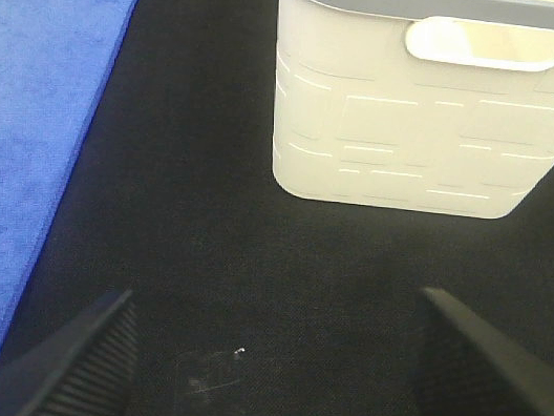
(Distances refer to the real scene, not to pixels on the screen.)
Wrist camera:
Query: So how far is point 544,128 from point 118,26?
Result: 16.8 in
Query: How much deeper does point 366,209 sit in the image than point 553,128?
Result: 3.5 in
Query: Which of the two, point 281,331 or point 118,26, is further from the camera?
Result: Point 118,26
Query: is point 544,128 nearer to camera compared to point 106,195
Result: Yep
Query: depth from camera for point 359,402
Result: 13.9 in
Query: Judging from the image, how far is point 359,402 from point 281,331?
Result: 2.7 in
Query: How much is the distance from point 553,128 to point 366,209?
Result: 6.0 in
